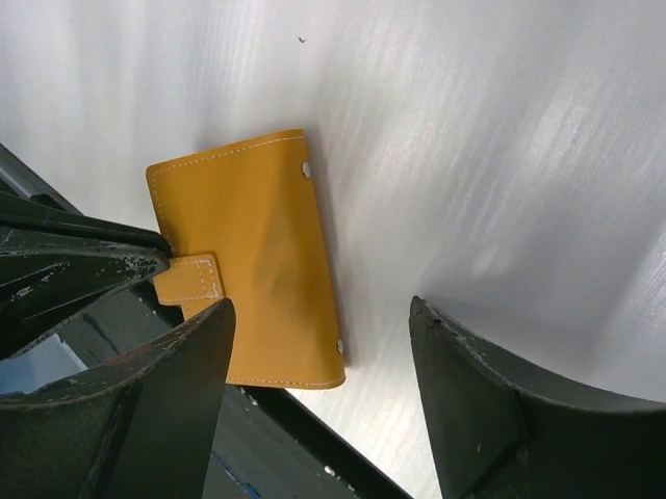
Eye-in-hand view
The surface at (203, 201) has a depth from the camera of 169 millimeters.
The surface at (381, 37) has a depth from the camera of 134 millimeters.
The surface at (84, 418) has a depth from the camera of 56 millimeters.
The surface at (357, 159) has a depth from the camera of 151 millimeters.
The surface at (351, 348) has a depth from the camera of 175 millimeters.
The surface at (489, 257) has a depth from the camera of 131 millimeters.
